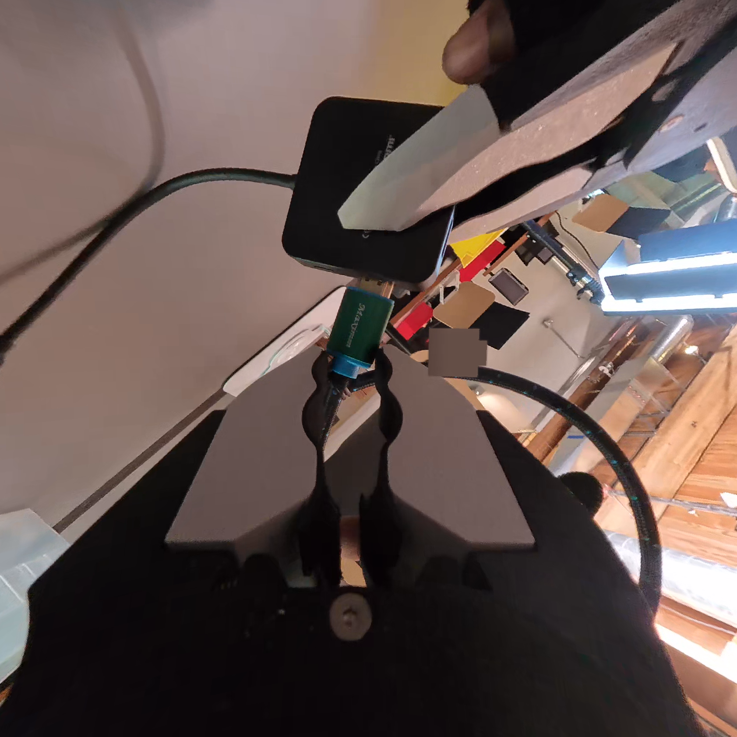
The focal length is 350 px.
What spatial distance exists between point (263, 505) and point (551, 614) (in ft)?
0.171

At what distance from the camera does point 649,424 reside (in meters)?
4.149

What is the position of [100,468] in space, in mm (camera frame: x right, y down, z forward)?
(-290, 108, 367)

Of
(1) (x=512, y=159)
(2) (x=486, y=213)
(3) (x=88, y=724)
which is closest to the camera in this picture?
(3) (x=88, y=724)

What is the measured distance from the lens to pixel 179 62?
12.4cm

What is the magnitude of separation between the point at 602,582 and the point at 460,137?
10.5cm

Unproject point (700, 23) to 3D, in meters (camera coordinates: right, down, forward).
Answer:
(0.074, -0.077, 0.083)

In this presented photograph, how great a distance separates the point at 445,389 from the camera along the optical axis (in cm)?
10.4

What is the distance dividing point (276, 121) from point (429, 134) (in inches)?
4.57

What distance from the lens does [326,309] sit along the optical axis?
21.13 inches

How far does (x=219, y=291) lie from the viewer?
26.5 centimetres

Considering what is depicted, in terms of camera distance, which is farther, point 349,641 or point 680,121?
point 680,121

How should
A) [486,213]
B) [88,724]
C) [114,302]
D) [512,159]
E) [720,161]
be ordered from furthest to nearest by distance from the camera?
[720,161], [114,302], [486,213], [512,159], [88,724]

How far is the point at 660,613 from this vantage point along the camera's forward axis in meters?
2.339

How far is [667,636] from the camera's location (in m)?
1.820

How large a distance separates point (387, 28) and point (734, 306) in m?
0.836

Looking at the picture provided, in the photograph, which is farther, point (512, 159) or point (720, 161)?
point (720, 161)

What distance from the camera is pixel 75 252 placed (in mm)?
149

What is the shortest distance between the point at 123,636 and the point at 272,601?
21 mm

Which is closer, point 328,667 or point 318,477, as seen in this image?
point 328,667

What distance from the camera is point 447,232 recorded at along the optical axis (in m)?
0.126

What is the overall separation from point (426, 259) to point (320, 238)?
0.131ft

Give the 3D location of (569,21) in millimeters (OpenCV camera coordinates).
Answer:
(48, -84, 88)
